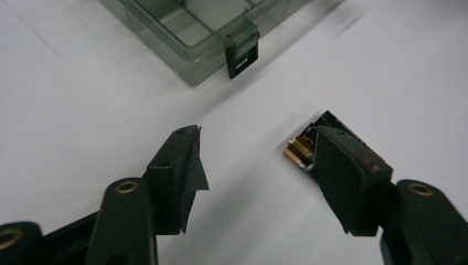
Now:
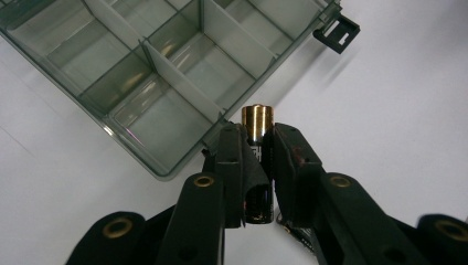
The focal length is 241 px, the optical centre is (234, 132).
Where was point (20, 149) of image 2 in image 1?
[50, 53]
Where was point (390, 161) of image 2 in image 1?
[411, 100]
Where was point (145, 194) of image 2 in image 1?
[164, 102]
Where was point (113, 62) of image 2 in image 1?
out of view
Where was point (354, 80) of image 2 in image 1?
[367, 31]
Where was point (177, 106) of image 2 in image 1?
[201, 33]
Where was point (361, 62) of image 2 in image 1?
[372, 18]
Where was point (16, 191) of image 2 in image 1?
[39, 86]
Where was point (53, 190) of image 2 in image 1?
[75, 89]
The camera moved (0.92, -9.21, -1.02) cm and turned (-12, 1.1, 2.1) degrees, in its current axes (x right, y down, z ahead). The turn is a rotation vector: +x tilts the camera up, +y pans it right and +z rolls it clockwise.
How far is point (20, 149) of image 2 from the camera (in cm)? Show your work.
In image 1: (50, 53)
Lens distortion: small
Corrected for the turn = (50, 53) rotated by (12, -1.1, -2.1) degrees = (20, -2)
Parallax in y = -2 − 149 = -151 px
Pixels from centre = -2 − 132 = -134 px
Depth = (focal length × move down − pixels from centre × move ahead) / parallax = (241 × (-9.21) − (-134) × (-1.02)) / (-151) = (-2219.61 − 136.68) / (-151) = -2356.29 / (-151) = 15.6 cm
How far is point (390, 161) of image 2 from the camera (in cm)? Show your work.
In image 1: (411, 100)
Lens distortion: small
Corrected for the turn = (411, 100) rotated by (12, -1.1, -2.1) degrees = (411, 40)
Parallax in y = 40 − 161 = -121 px
Pixels from centre = 40 − 132 = -92 px
Depth = (focal length × move down − pixels from centre × move ahead) / parallax = (241 × (-9.21) − (-92) × (-1.02)) / (-121) = (-2219.61 − 93.84) / (-121) = -2313.45 / (-121) = 19.1 cm
